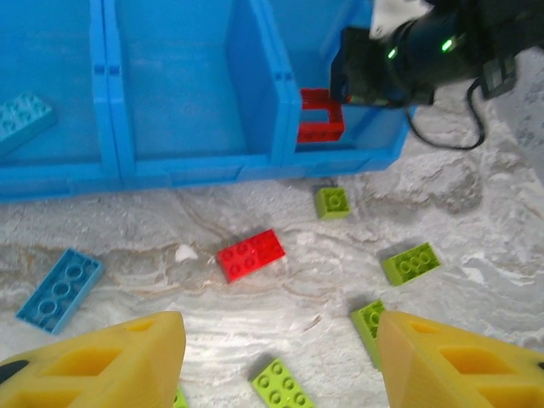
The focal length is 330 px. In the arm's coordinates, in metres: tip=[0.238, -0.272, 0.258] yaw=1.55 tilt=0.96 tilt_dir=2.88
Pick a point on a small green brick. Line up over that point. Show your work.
Small green brick: at (332, 201)
Where the gripper would land: (195, 361)
Gap right in the picture ≈ 0.136 m
Gap up in the picture ≈ 0.171 m
Picture right, in the arm's axes = (cos(yaw), sin(yaw)) = (cos(1.55), sin(1.55)) = (0.021, 1.000)
Picture up, in the arm's axes = (-sin(yaw), cos(yaw)) = (-1.000, 0.021)
Move = gap right × picture right + gap up × picture up = 0.136 × (0.021, 1.000) + 0.171 × (-1.000, 0.021) = (-0.168, 0.140) m
Target = tip + move = (0.238, -0.272) + (-0.168, 0.140) = (0.070, -0.132) m
Length of the move = √((-0.168)² + 0.140²) = 0.219 m
Lined up already (within 0.02 m)? 0.219 ≥ 0.02, so no
